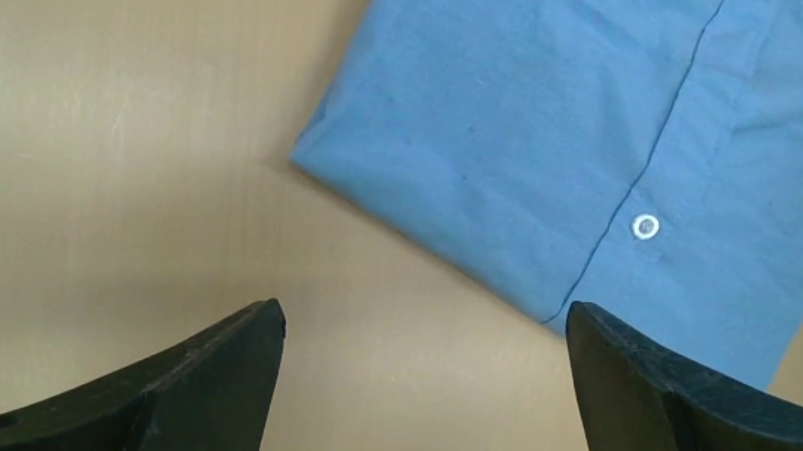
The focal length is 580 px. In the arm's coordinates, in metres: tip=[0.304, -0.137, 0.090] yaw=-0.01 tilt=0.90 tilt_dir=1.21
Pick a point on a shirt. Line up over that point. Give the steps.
Shirt: at (616, 96)
Going straight down, the gripper lands at: (351, 280)
Error right in the image ≈ 0.108 m
Error up in the image ≈ 0.073 m
Image right, in the arm's axes = (cos(yaw), sin(yaw)) = (cos(-0.01), sin(-0.01)) = (1.000, -0.010)
Image up, in the arm's axes = (-sin(yaw), cos(yaw)) = (0.010, 1.000)
Move = error right * image right + error up * image up = 0.108 * (1.000, -0.010) + 0.073 * (0.010, 1.000) = (0.109, 0.072) m
New position = tip + move = (0.304, -0.137) + (0.109, 0.072) = (0.413, -0.065) m
Distance to move = sqrt(0.109^2 + 0.072^2) = 0.131 m
Lined up before the move (within 0.02 m)? 0.131 >= 0.02, so no
